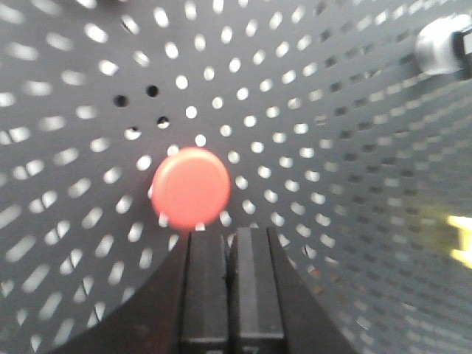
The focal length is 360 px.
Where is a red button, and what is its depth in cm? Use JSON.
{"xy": [190, 182], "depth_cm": 17.6}
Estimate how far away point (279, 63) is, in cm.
20.0
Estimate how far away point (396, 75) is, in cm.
24.0
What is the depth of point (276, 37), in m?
0.197
